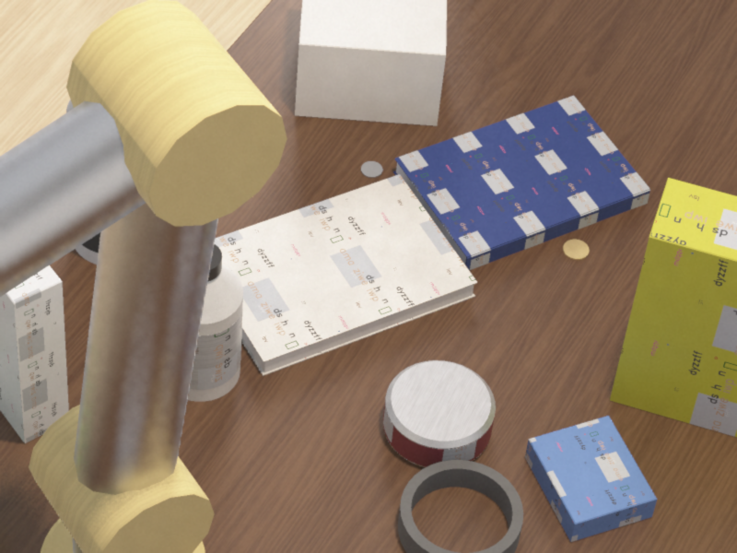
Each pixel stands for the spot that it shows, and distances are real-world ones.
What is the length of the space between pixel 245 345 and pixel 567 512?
296 millimetres

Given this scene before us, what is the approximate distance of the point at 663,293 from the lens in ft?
5.58

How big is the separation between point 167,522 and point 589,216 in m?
0.54

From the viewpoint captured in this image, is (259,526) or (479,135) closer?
(259,526)

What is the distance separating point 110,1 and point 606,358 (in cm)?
157.6

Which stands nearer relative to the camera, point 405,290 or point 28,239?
point 28,239

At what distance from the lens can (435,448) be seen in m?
1.73

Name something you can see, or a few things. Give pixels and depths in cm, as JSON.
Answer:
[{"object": "can", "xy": [438, 413], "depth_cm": 174.5}, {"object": "book", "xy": [341, 273], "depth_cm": 185.2}]

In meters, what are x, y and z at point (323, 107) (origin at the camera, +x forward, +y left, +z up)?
(1.981, 0.039, 0.147)

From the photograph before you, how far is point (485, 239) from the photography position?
6.194 ft

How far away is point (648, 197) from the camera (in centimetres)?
194.5

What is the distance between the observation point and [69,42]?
3.18 m

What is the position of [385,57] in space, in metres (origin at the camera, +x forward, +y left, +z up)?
(1.933, -0.014, 0.185)

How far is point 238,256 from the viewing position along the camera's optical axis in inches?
73.09

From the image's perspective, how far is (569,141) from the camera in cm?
196.8

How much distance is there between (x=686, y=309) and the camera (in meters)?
1.70

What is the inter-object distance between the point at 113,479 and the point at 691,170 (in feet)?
2.24

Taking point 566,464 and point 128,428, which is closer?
point 128,428
